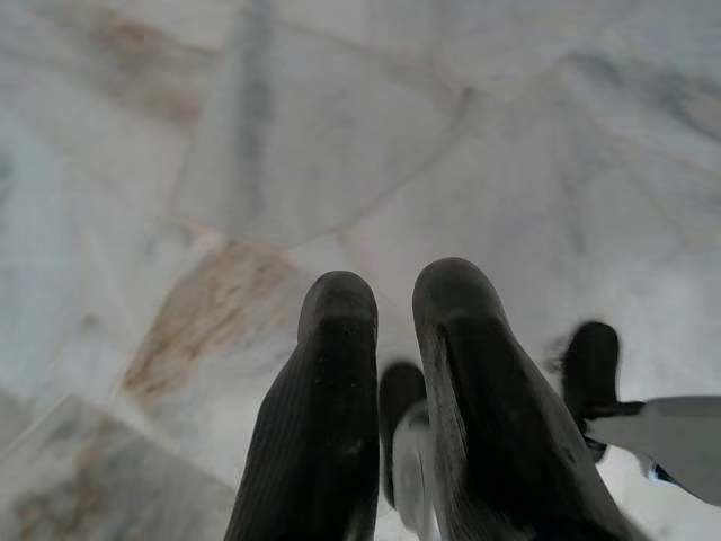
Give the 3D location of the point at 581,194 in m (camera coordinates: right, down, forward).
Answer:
(0.300, -0.110, 0.635)

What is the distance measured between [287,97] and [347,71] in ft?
0.297

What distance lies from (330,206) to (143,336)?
31.7 cm

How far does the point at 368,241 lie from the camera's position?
24.98 inches

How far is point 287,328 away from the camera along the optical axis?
2.083 ft

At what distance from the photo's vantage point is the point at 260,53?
0.635 m

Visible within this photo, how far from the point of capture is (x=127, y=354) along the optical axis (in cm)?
63.5

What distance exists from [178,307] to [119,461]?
0.758ft

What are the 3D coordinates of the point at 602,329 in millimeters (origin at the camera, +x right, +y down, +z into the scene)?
(313, 75, 606)

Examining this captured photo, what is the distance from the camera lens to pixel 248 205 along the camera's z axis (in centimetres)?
63.4

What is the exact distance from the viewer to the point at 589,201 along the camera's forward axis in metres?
0.636

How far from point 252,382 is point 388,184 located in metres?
0.333

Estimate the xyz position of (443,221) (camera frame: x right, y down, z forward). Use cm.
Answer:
(10.7, -7.1, 63.5)

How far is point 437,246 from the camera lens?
2.084ft

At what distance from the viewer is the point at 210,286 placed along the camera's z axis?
63.4 centimetres

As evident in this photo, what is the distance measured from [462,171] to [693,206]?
328 millimetres

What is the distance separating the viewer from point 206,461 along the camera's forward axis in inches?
25.00

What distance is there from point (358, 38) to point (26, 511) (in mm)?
804
